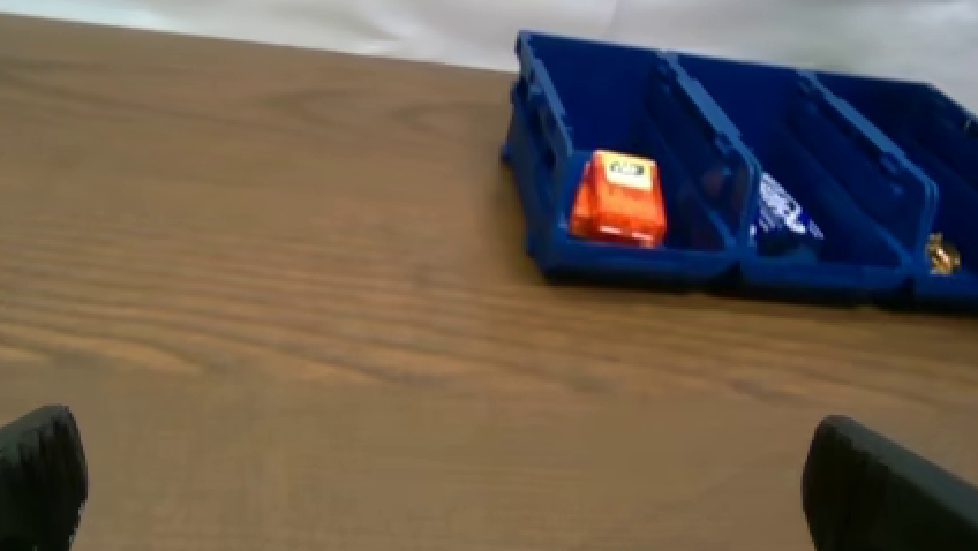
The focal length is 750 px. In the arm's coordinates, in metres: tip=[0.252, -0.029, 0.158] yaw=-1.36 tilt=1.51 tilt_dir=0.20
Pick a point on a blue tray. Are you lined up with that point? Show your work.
Blue tray: pixel (889, 160)
Where the gripper would land, going straight down: below the picture
Gap right in the picture ≈ 0.243 m
Gap up in the picture ≈ 0.299 m
Picture right, in the arm's axes = (cos(yaw), sin(yaw)) = (cos(-1.36), sin(-1.36)) = (0.209, -0.978)
Picture up, in the arm's axes = (-sin(yaw), cos(yaw)) = (0.978, 0.209)
Move = gap right × picture right + gap up × picture up = 0.243 × (0.209, -0.978) + 0.299 × (0.978, 0.209) = (0.343, -0.175) m
New position = tip + move = (0.252, -0.029) + (0.343, -0.175) = (0.595, -0.204) m
Length of the move = √(0.343² + (-0.175)²) = 0.385 m
Lined up (within 0.02 m)? 0.385 ≥ 0.02, so no
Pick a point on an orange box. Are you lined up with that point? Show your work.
Orange box: pixel (617, 215)
Where the gripper would land, going straight down: below the picture
Gap right in the picture ≈ 0.101 m
Gap up in the picture ≈ 0.265 m
Picture right, in the arm's axes = (cos(yaw), sin(yaw)) = (cos(-1.36), sin(-1.36)) = (0.209, -0.978)
Picture up, in the arm's axes = (-sin(yaw), cos(yaw)) = (0.978, 0.209)
Move = gap right × picture right + gap up × picture up = 0.101 × (0.209, -0.978) + 0.265 × (0.978, 0.209) = (0.280, -0.043) m
New position = tip + move = (0.252, -0.029) + (0.280, -0.043) = (0.532, -0.072) m
Length of the move = √(0.280² + (-0.043)²) = 0.283 m
Lined up (within 0.02 m)? 0.283 ≥ 0.02, so no
